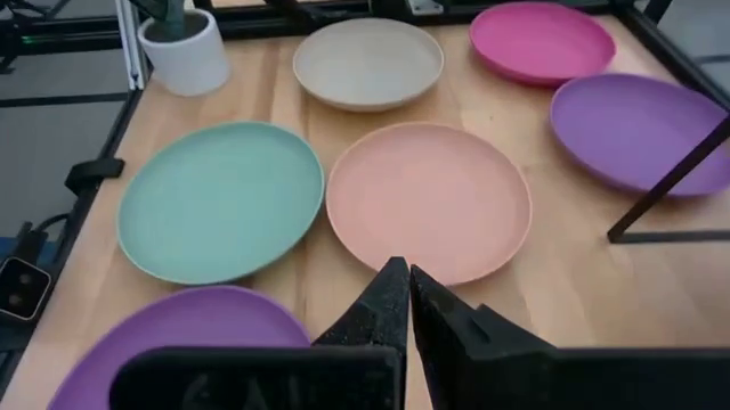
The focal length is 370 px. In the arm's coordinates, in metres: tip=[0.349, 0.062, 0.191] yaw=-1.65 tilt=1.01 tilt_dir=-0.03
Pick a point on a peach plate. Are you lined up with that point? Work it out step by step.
Peach plate: pixel (429, 199)
Spot straight below the gripper: (403, 400)
Error right in the image ~ 0.037 m
Error up in the image ~ 0.184 m
Image right, in the arm's axes = (cos(yaw), sin(yaw)) = (cos(-1.65), sin(-1.65)) = (-0.079, -0.997)
Image up, in the arm's axes = (-sin(yaw), cos(yaw)) = (0.997, -0.079)
Move = error right * image right + error up * image up = 0.037 * (-0.079, -0.997) + 0.184 * (0.997, -0.079) = (0.181, -0.051) m
Goal = tip + move = (0.349, 0.062) + (0.181, -0.051) = (0.530, 0.011) m
Distance to move = sqrt(0.181**2 + (-0.051)**2) = 0.188 m
Lined up (within 0.02 m)? 0.188 >= 0.02, so no
